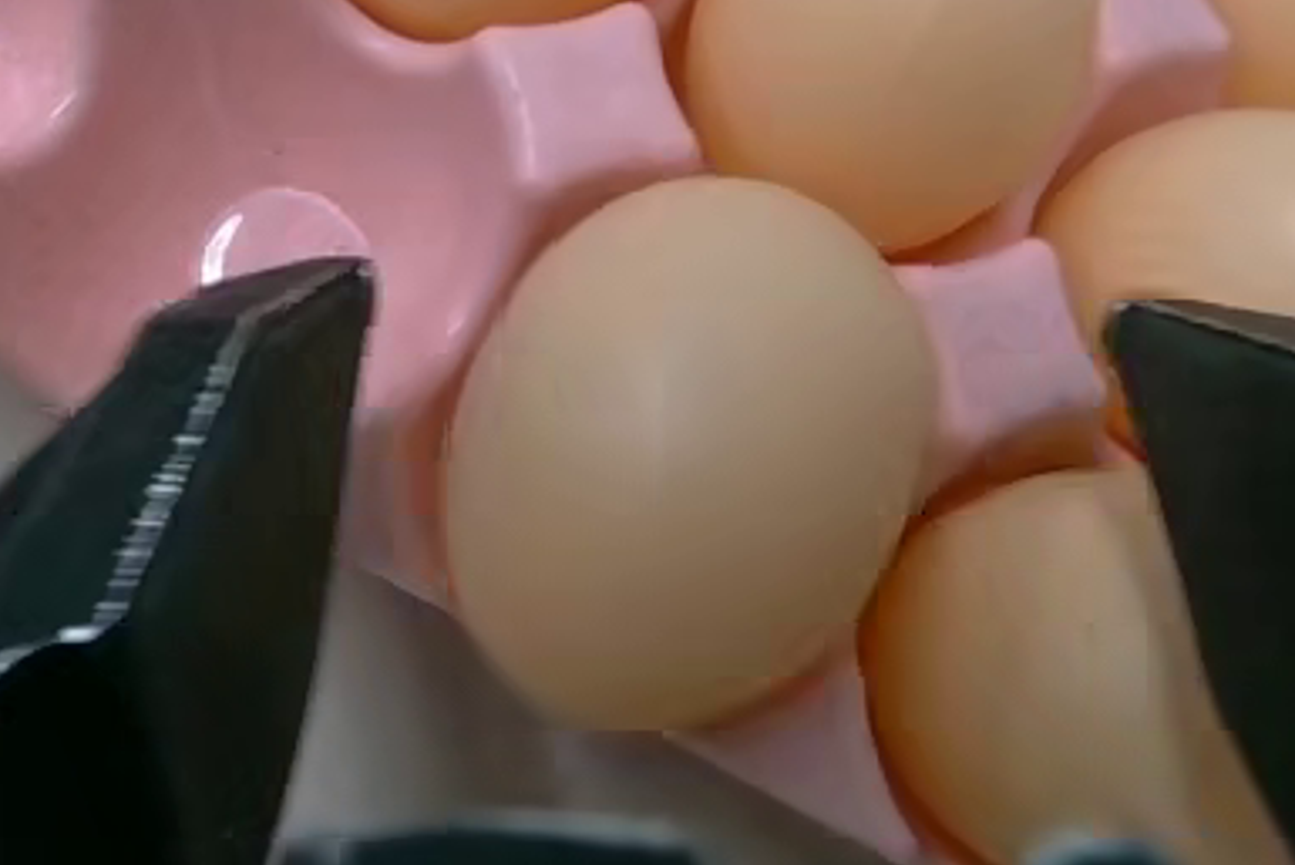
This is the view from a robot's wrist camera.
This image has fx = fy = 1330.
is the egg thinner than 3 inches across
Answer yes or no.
Yes
